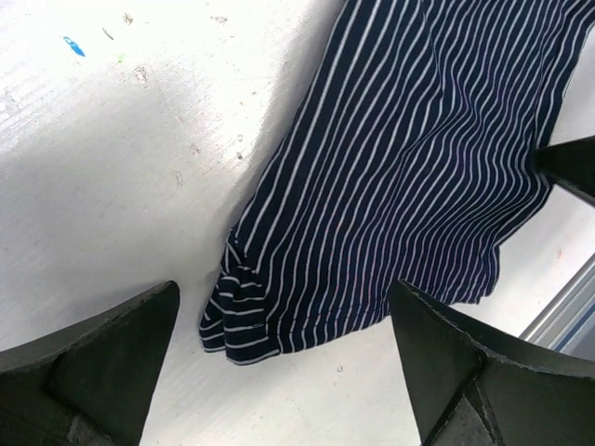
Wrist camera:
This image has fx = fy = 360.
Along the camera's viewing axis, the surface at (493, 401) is 70 millimetres out.
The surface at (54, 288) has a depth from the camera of 128 millimetres.
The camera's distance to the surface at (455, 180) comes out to 197 millimetres.
